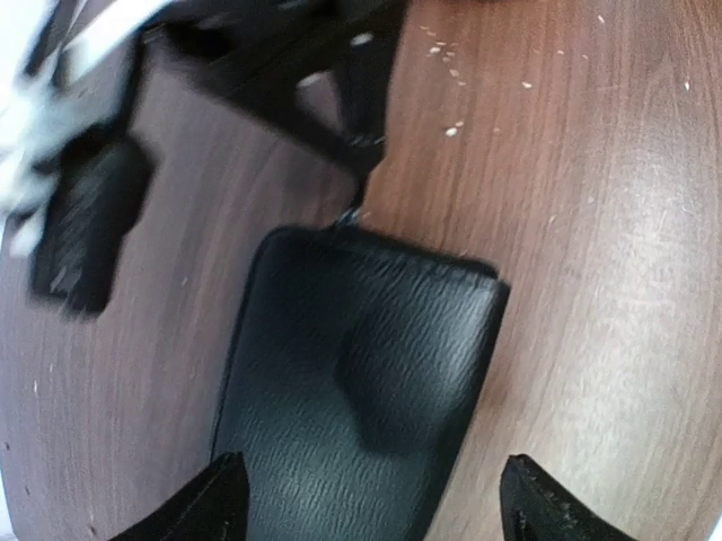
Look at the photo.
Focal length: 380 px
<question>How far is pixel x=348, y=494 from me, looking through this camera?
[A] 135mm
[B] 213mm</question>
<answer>[A]</answer>
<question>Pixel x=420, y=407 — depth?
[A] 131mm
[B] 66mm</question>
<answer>[A]</answer>
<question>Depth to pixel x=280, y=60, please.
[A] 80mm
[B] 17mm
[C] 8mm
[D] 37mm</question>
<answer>[A]</answer>
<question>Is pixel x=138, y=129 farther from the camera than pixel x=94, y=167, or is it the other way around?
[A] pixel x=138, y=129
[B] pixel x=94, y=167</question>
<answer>[A]</answer>
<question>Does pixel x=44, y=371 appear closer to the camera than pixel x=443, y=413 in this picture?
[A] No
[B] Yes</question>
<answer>[A]</answer>
